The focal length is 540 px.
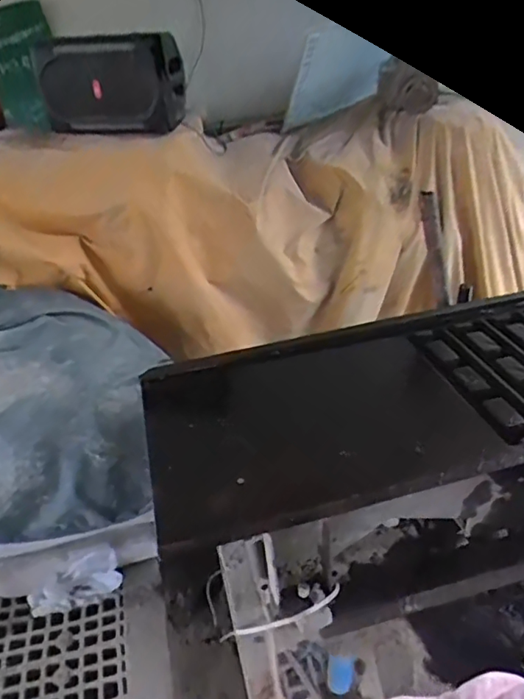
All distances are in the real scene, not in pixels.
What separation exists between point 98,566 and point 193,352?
67.5 centimetres

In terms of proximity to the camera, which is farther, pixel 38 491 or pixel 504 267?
pixel 504 267

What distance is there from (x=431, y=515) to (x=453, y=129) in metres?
1.078

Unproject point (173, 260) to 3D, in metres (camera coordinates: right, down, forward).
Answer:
(-0.252, -0.254, 1.536)

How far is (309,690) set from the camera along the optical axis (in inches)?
54.37

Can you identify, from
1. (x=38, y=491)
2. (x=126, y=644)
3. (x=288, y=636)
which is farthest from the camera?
(x=126, y=644)

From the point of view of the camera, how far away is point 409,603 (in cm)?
98.7

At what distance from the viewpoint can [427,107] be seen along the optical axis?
157.2cm

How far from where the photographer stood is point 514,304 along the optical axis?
4.601 ft

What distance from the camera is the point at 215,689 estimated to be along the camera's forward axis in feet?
4.828

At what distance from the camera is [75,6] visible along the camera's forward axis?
168.1 centimetres

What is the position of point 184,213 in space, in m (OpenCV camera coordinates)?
(-0.232, -0.407, 1.611)

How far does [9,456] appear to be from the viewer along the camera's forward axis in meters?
1.202

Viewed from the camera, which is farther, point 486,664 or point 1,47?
point 1,47

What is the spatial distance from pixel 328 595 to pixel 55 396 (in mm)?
735

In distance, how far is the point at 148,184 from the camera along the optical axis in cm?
143.7

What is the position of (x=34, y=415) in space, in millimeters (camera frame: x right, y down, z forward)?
(-506, 146, 1201)

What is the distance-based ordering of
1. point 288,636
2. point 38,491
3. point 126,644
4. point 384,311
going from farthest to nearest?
point 384,311 > point 126,644 > point 38,491 > point 288,636

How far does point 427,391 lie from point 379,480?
0.250 m

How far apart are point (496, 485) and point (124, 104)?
128.7cm

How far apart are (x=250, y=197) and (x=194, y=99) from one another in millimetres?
596

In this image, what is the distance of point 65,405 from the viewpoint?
1.249 metres
